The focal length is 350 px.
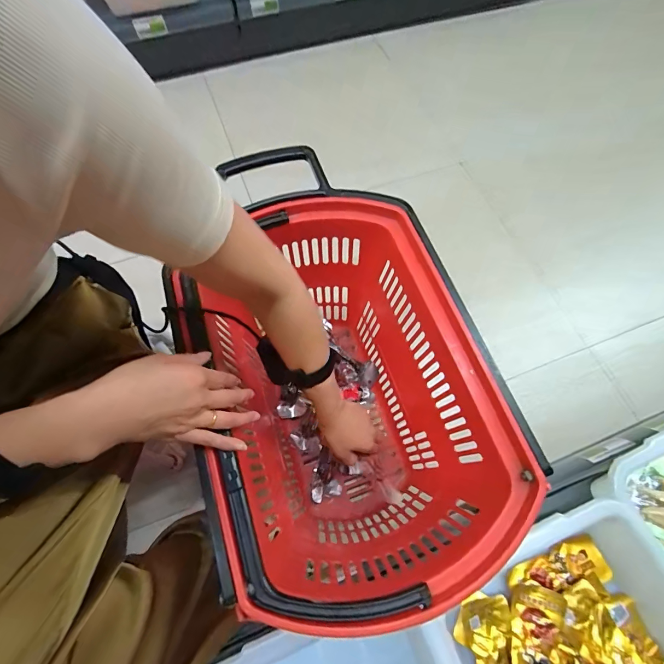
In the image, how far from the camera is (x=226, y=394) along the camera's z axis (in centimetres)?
36.4

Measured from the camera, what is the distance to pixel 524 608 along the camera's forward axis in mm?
429

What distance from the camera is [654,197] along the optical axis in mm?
879

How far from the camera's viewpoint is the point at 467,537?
0.367 metres

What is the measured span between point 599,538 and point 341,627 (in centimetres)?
36.9

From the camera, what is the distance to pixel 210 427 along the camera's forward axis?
13.51 inches

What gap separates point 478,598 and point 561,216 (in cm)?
94.0

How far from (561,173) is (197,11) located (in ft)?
3.560

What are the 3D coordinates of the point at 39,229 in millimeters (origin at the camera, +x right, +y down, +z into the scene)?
(-153, -53, 181)

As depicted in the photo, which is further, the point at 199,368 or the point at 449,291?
the point at 449,291

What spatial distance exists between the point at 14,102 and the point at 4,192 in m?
0.039

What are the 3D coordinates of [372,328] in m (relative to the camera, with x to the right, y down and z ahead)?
(0.074, -0.007, 0.635)

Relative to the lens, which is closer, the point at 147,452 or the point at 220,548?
the point at 220,548

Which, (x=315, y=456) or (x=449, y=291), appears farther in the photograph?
(x=315, y=456)

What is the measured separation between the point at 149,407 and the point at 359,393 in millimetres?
427

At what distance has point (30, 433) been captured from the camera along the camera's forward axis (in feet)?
0.818

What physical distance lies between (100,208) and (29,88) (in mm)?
71

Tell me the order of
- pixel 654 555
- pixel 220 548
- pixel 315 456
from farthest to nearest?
pixel 315 456, pixel 654 555, pixel 220 548

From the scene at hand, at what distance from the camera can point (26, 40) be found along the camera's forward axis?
0.143 metres

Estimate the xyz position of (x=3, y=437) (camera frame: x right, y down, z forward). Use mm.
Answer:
(-231, 74, 244)

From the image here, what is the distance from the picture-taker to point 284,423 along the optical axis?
65.6cm

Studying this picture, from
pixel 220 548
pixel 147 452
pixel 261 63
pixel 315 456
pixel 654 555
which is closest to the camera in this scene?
pixel 220 548

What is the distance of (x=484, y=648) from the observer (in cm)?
41.7
